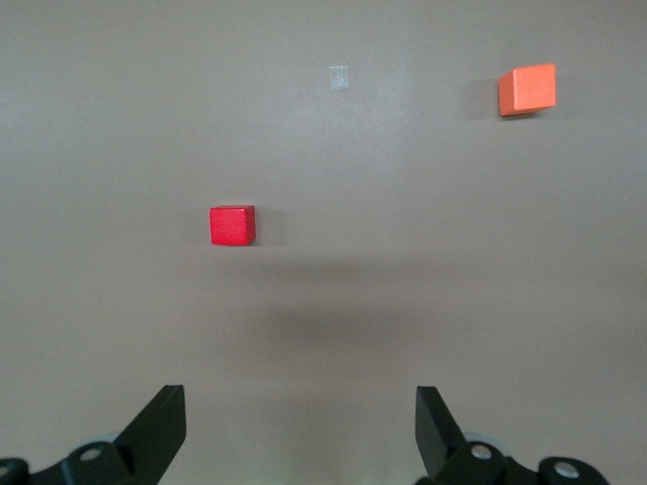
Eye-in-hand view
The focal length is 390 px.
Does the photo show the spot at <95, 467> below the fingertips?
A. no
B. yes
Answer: B.
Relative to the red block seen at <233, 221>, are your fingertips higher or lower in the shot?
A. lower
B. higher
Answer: A.
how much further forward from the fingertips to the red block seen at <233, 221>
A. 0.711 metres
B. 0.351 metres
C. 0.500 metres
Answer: B.
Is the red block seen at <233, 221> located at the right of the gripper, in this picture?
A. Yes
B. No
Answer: B.
